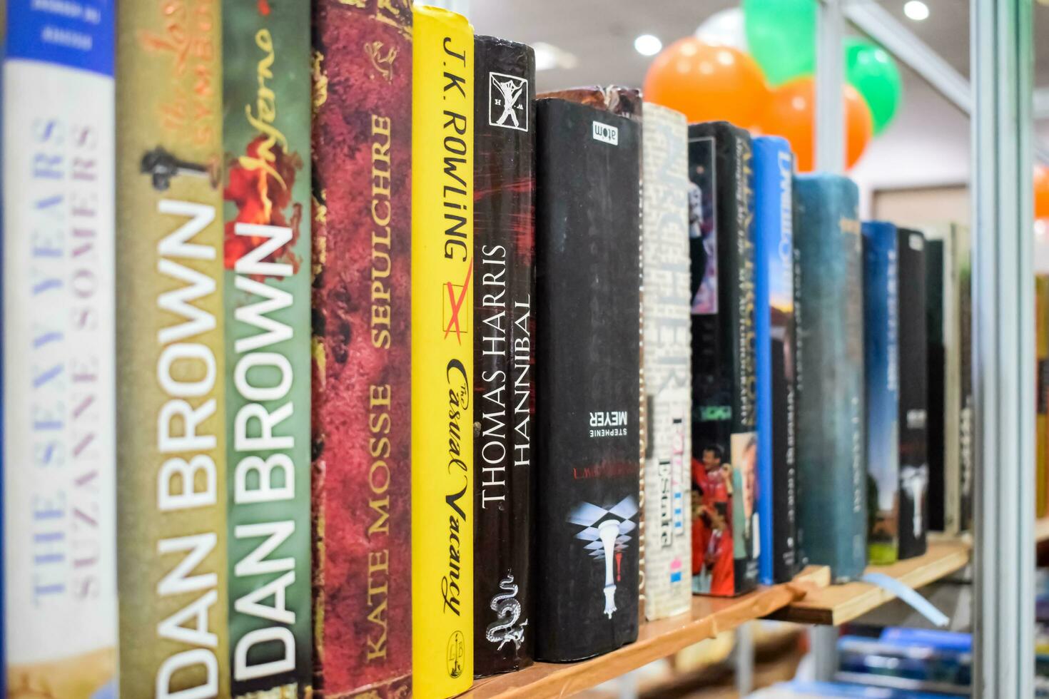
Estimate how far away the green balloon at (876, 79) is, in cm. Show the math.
Endpoints: (849, 37), (892, 121)
Actual size ≈ 21.3 cm
Size in pixels = √((892 - 849)² + (121 - 37)²) = 94 px
Focal length ≈ 980 px
Depth = focal length · actual size / size in pixels = 980 · 21.3 / 94 = 222.1 cm
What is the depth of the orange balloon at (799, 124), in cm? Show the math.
Endpoints: (761, 126), (872, 126)
Actual size ≈ 21.9 cm
Size in pixels = 872 - 761 = 111 px
Depth = focal length · actual size / size in pixels = 980 · 21.9 / 111 = 193.4 cm
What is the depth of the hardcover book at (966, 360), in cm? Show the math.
Endpoints: (964, 227), (966, 531)
Actual size ≈ 31.0 cm
Size in pixels = √((966 - 964)² + (531 - 227)²) = 304 px
Depth = focal length · actual size / size in pixels = 980 · 31.0 / 304 = 99.9 cm
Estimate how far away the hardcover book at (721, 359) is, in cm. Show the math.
Endpoints: (721, 120), (724, 595)
Actual size ≈ 31.1 cm
Size in pixels = √((724 - 721)² + (595 - 120)²) = 475 px
Depth = focal length · actual size / size in pixels = 980 · 31.1 / 475 = 64.2 cm
